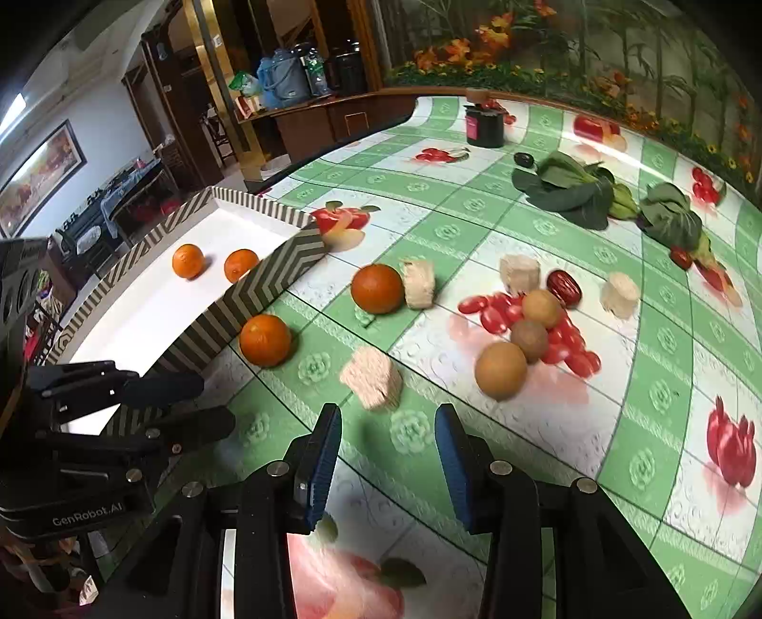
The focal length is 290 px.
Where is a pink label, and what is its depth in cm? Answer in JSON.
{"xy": [472, 132], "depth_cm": 33.1}
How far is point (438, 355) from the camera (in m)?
0.162
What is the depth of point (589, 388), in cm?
13.2
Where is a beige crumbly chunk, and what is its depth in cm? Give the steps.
Location: (371, 374)
Edge pixels: (352, 355), (397, 405)
Apparent span = sqrt((397 - 352)^2 + (405 - 355)^2) = 67 px
Real span: about 3.4 cm
Depth = focal length * real span / apparent span = 290 * 3.4 / 67 = 14.7 cm
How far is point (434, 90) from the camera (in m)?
0.862
